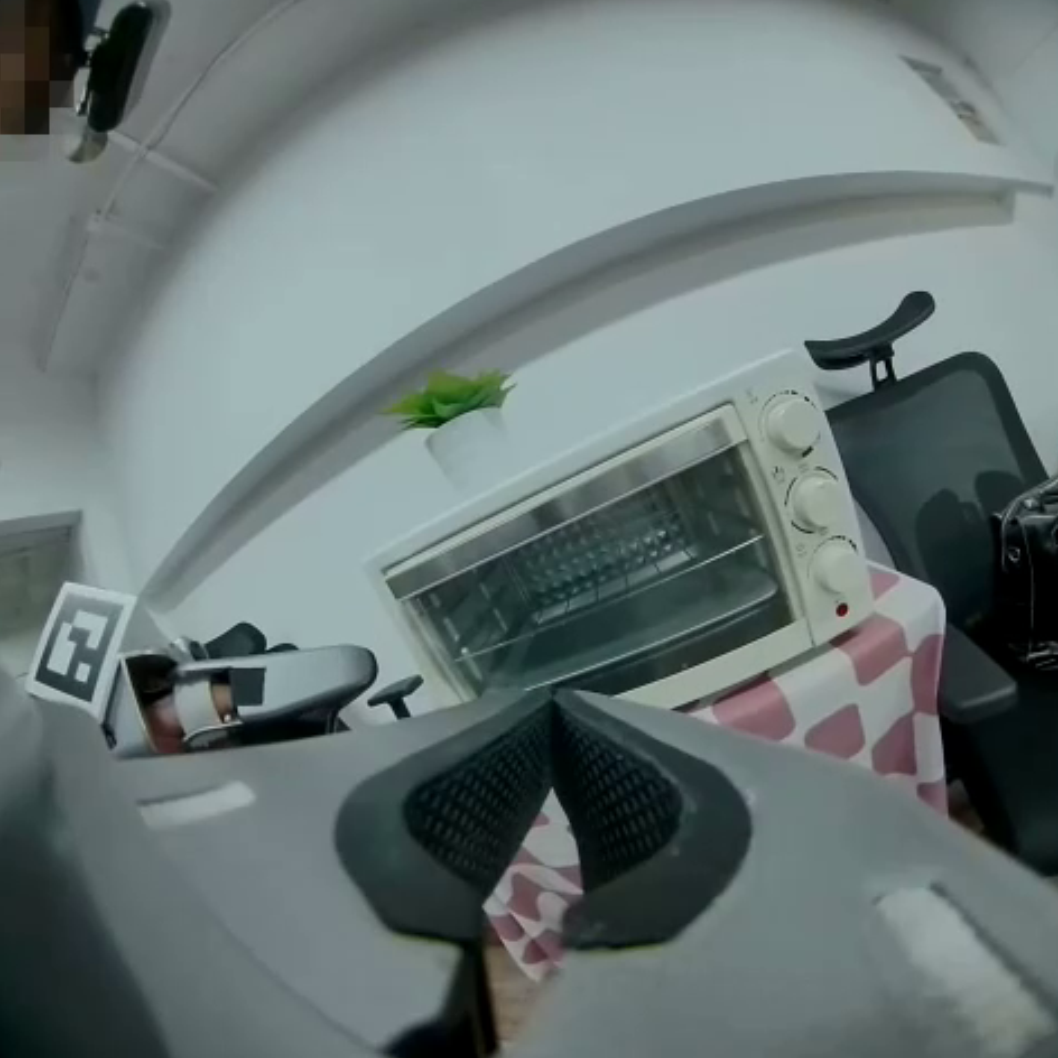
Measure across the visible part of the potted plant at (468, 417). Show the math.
True size ≈ 12.4 cm
Edge pixels: (431, 453), (507, 380)
Size in the image = √((507 - 431)² + (453 - 380)²) = 105 px
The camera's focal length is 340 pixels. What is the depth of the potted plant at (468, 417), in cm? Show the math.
Distance from the camera = focal length · true size / size in the image = 340 · 12.4 / 105 = 40.2 cm
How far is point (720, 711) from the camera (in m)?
0.269
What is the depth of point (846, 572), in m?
0.224
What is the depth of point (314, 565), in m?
1.087
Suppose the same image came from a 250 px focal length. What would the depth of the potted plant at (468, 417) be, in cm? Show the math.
Distance from the camera = focal length · true size / size in the image = 250 · 12.4 / 105 = 29.5 cm
